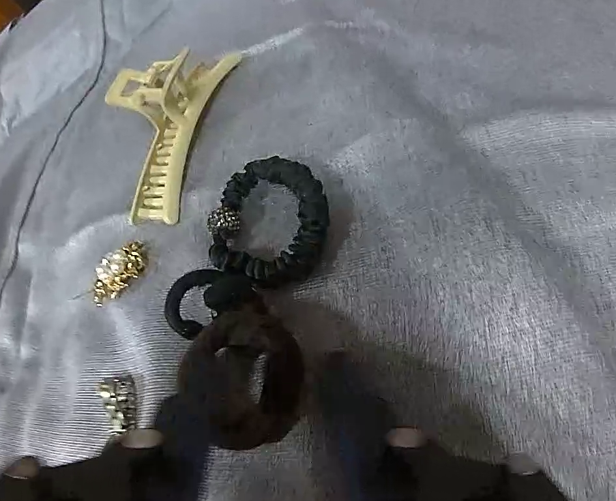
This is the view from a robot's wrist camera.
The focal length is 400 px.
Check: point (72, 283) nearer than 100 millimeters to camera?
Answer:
No
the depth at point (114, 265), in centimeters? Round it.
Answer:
~18 centimeters
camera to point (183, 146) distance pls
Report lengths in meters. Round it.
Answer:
~0.19 meters
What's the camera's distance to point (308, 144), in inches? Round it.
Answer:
~7 inches
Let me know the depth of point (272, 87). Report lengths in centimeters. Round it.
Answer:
~21 centimeters
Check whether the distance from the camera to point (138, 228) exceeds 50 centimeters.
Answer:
No
